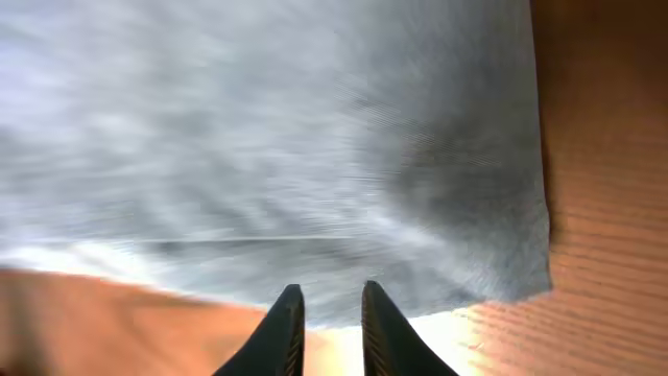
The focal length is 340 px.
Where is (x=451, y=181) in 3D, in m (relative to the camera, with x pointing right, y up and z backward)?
(0.055, 0.002, -0.155)

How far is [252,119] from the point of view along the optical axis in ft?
0.600

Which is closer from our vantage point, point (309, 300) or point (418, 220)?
point (418, 220)

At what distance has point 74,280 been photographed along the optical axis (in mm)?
293

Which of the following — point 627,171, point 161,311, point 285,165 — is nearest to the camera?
point 627,171

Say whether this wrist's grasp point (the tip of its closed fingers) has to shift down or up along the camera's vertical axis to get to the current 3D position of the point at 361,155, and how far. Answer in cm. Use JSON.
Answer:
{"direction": "up", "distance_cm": 5.0}

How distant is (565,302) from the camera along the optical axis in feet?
0.483

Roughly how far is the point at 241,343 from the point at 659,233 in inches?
9.07

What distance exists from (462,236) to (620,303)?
0.066m

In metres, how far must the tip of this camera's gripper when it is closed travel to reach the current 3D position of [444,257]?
0.089

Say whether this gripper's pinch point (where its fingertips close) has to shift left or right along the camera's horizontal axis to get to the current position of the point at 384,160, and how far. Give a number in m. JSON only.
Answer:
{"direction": "right", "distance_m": 0.026}

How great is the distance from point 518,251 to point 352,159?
87 mm

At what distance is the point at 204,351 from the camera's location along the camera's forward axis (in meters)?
0.247

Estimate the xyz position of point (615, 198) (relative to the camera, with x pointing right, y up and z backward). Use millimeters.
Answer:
(113, -5, -133)

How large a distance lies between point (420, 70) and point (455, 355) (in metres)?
0.142

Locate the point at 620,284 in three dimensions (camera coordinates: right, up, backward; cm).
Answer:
(11.9, -4.0, -13.8)

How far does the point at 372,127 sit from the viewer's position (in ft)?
0.531

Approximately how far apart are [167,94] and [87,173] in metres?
0.096

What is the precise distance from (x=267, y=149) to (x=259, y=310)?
106mm

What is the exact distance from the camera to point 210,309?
0.768ft

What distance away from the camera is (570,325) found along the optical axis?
0.148 meters

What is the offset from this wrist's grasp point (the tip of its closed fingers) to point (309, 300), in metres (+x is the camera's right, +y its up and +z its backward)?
(-0.012, -0.032, -0.104)

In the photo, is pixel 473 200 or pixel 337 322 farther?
pixel 337 322

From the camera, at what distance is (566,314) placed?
148mm

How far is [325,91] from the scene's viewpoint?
0.541 ft

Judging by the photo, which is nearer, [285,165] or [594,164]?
[594,164]

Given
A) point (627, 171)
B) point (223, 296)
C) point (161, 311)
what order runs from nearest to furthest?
point (627, 171), point (223, 296), point (161, 311)
